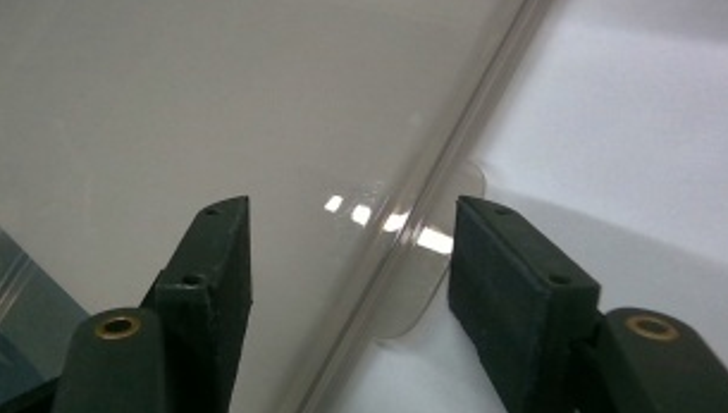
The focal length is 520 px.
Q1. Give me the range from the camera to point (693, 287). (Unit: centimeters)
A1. 10 centimeters, roughly.

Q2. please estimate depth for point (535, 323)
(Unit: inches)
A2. Around 3 inches.

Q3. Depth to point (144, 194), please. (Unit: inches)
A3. Estimated at 6 inches.

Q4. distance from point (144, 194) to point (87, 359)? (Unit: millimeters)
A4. Close to 106 millimeters.

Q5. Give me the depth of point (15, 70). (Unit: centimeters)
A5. The camera is 22 centimeters from point (15, 70).

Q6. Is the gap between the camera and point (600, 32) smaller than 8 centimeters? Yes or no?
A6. no

